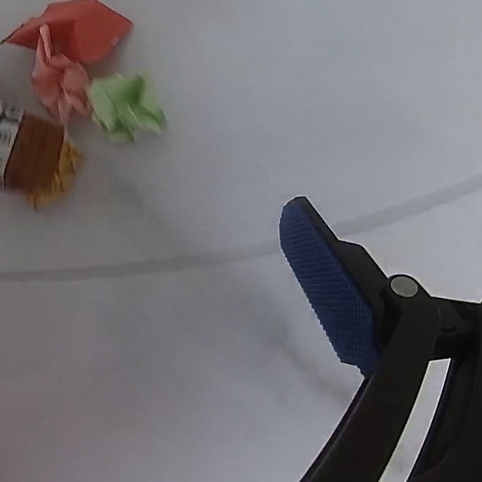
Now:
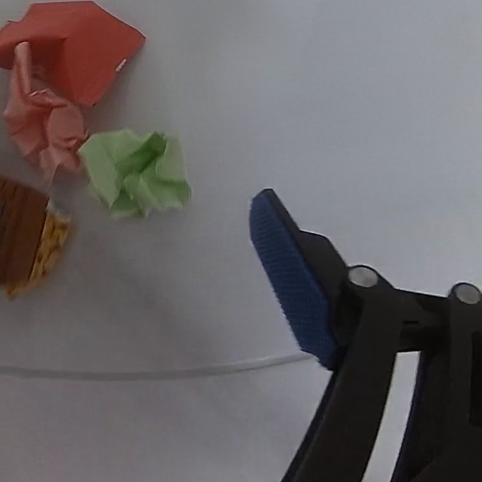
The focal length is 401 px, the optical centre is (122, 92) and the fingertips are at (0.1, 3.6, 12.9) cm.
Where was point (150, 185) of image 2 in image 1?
[138, 116]
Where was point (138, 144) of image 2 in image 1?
[126, 85]
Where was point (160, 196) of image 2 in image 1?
[145, 124]
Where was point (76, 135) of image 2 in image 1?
[83, 87]
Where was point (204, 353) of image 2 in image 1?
[184, 243]
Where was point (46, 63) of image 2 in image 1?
[60, 41]
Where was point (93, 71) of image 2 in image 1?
[95, 44]
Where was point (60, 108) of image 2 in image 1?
[72, 67]
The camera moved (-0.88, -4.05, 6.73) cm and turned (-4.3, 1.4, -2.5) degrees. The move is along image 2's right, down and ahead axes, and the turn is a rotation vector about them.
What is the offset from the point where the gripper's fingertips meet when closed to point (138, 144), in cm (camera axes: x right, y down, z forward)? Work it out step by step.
Match in image 1: (126, 85)
Lens distortion: small
With the camera's turn undone = (126, 85) rotated by (4.3, -1.4, 2.5) degrees = (117, 55)
Parallax in y = 55 - 144 = -89 px
Pixels from centre = 55 - 92 = -37 px
Depth = (focal length * move down - pixels from centre * move ahead) / parallax = (401 * (-4.05) - (-37) * 6.73) / (-89) = (-1624.05 - (-249.01)) / (-89) = -1375.04 / (-89) = 15.4 cm
Right of the camera = (x - centre x) * depth / focal length = (138 - 122) * 15.4 / 401 = 0.6 cm
Down from the camera = (y - centre y) * depth / focal length = (144 - 92) * 15.4 / 401 = 2.0 cm
Offset = (right, down, depth) - fingertips = (0.6, 2.0, 15.4) - (0.1, 3.6, 12.9) = (0.5, -1.6, 2.5) cm
Would closing now pinch that exact spot? no
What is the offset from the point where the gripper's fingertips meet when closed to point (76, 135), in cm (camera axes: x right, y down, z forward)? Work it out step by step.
Match in image 1: (83, 87)
Lens distortion: small
With the camera's turn undone = (83, 87) rotated by (4.3, -1.4, 2.5) degrees = (74, 55)
Parallax in y = 55 - 135 = -80 px
Pixels from centre = 55 - 92 = -37 px
Depth = (focal length * move down - pixels from centre * move ahead) / parallax = (401 * (-4.05) - (-37) * 6.73) / (-80) = (-1624.05 - (-249.01)) / (-80) = -1375.04 / (-80) = 17.2 cm
Right of the camera = (x - centre x) * depth / focal length = (76 - 122) * 17.2 / 401 = -2.0 cm
Down from the camera = (y - centre y) * depth / focal length = (135 - 92) * 17.2 / 401 = 1.8 cm
Offset = (right, down, depth) - fingertips = (-2.0, 1.8, 17.2) - (0.1, 3.6, 12.9) = (-2.1, -1.8, 4.3) cm
Would closing now pinch that exact spot? no
